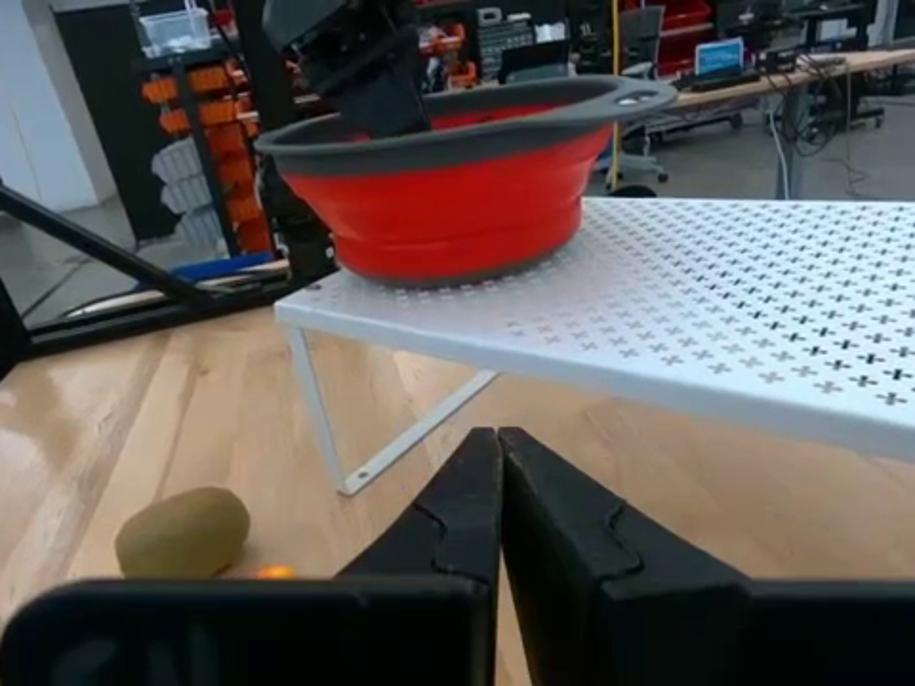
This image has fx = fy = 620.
<question>What's the approach distance from the fingertips to the white perforated metal stand near (826, 322)?
Options: 114 mm | 26 mm | 54 mm</question>
<answer>114 mm</answer>
<question>How far should the hand move laterally to line up with the white perforated metal stand near (826, 322)?
Options: 130 mm to the left | 130 mm to the right</question>
<answer>130 mm to the right</answer>
<question>How far does the glossy red bowl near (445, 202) sit to either side of the jaws? [mm]</question>
<answer>6 mm to the left</answer>
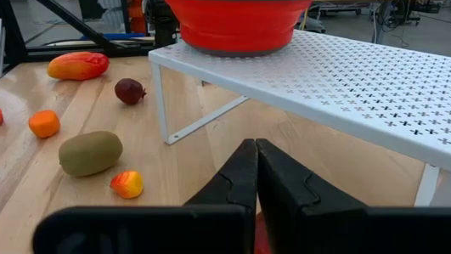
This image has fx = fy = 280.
<question>What's the approach distance from the fingertips to the white perforated metal stand near (400, 97)?
Options: 116 mm | 167 mm</question>
<answer>116 mm</answer>
<question>How far should the hand move laterally to line up with the white perforated metal stand near (400, 97)?
Options: 131 mm to the left | 131 mm to the right</question>
<answer>131 mm to the right</answer>
